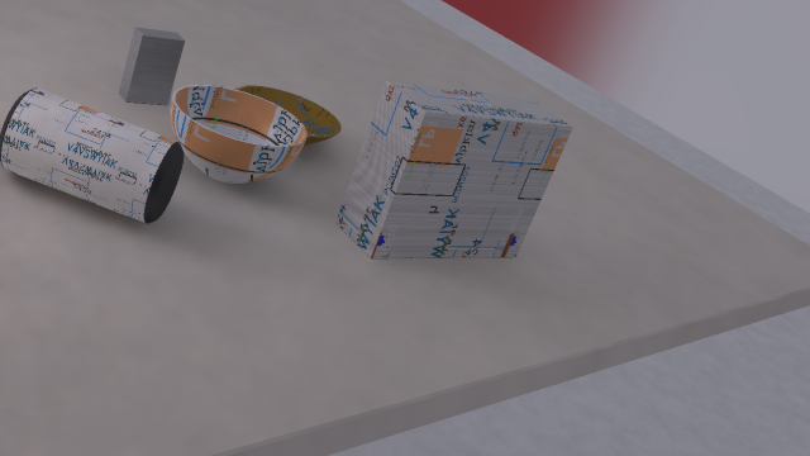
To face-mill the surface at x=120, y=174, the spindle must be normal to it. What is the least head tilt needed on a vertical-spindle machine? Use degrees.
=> 73 degrees
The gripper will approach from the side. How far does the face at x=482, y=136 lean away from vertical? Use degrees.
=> 0 degrees
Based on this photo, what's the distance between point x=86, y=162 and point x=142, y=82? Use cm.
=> 25.0 cm
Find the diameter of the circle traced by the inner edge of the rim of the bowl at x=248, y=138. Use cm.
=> 11.5 cm
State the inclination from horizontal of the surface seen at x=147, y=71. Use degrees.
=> 90 degrees
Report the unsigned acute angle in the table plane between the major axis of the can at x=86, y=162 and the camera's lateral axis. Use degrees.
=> 8 degrees
